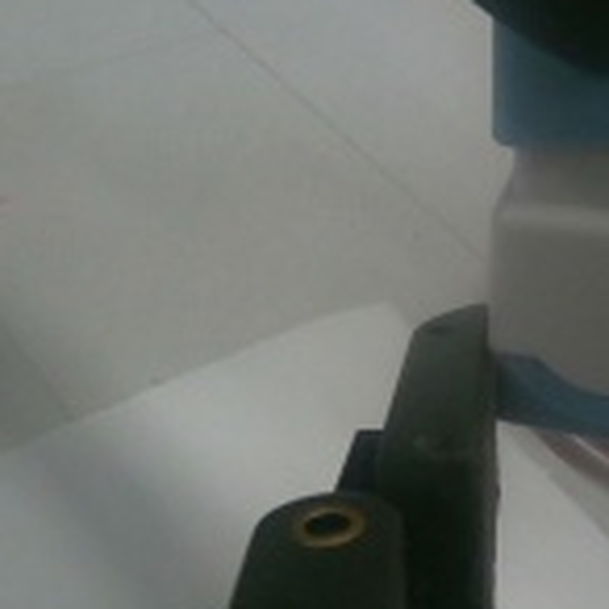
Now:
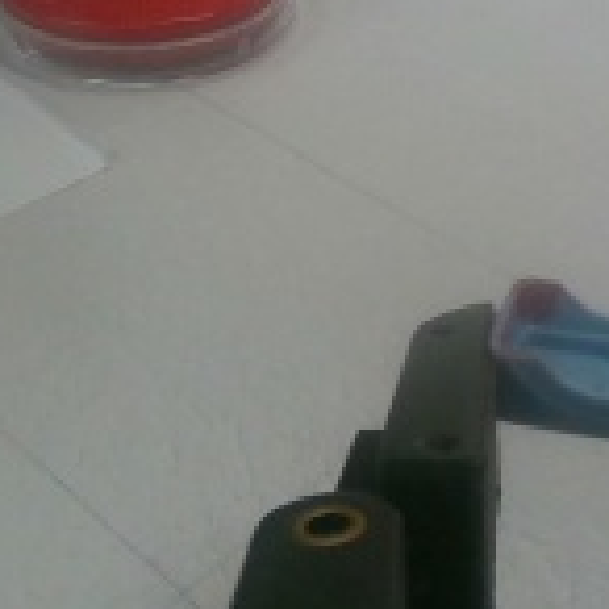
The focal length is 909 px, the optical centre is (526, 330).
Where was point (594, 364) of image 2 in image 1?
moved
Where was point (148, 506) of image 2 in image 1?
out of view
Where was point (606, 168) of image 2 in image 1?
out of view
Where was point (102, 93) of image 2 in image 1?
out of view
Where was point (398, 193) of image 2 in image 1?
out of view
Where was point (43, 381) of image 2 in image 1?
out of view
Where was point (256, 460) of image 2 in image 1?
out of view
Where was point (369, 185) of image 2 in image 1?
out of view
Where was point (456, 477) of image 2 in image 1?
on the gripper
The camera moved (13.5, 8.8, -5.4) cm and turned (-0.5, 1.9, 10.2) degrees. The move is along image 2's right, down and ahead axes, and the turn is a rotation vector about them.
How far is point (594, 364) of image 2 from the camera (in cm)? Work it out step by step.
In image 1: it moved, so can't triangulate
Depth ~ 8.3 cm
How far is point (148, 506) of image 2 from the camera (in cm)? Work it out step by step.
In image 1: out of view, so can't triangulate
Depth ~ 15.1 cm
